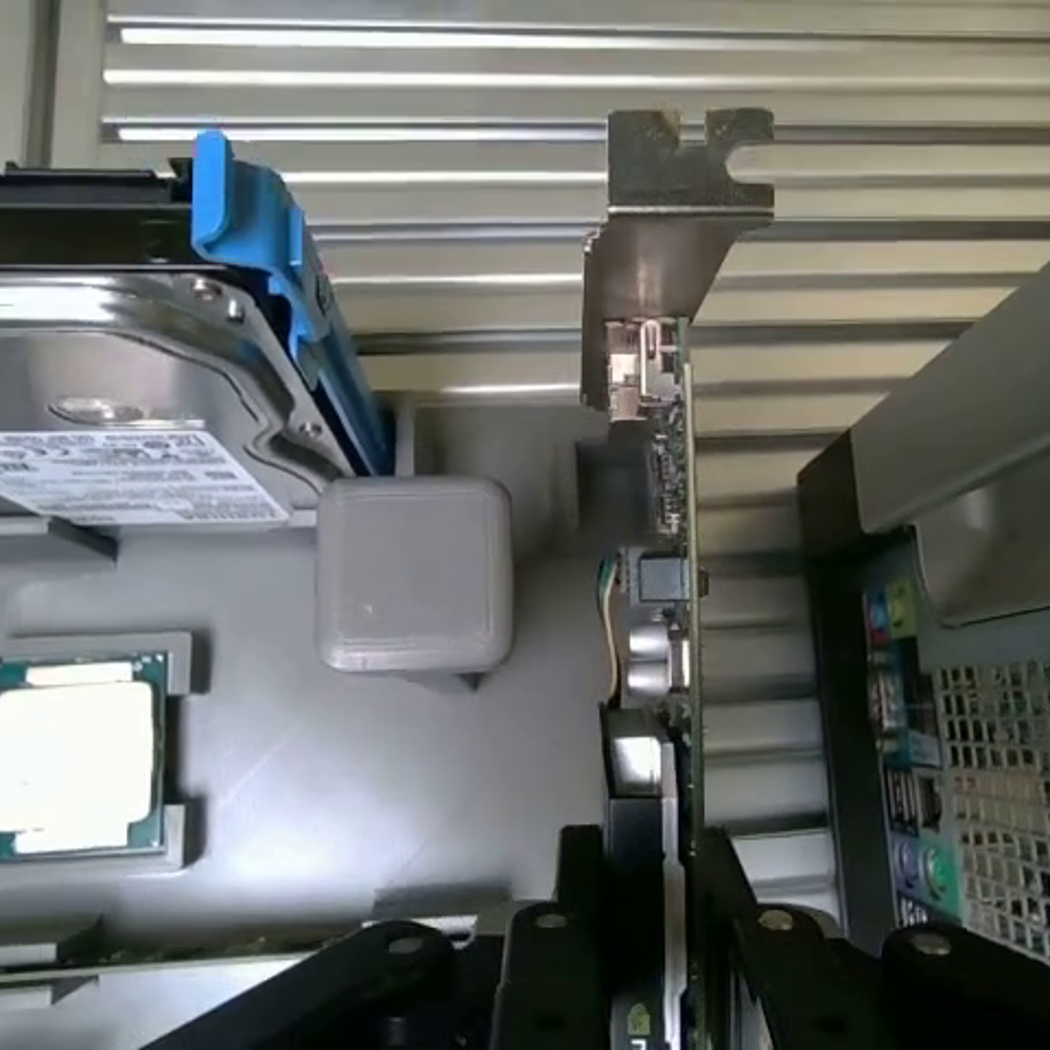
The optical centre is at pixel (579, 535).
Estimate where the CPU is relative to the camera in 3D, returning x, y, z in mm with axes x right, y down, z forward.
(-136, 59, 229)
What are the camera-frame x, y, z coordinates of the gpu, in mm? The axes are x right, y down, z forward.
(13, 6, 138)
